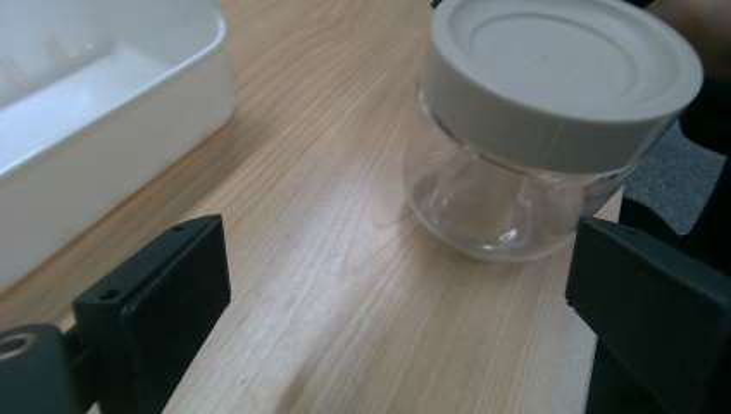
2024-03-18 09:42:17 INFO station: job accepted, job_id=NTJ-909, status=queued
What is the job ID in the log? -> The job ID is NTJ-909.
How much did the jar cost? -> Can't tell from the photo.
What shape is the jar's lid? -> Round.
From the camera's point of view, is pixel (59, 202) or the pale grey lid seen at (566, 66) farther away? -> pixel (59, 202)
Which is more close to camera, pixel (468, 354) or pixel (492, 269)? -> pixel (468, 354)
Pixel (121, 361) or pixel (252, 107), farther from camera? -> pixel (252, 107)
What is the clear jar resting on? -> A wooden table.
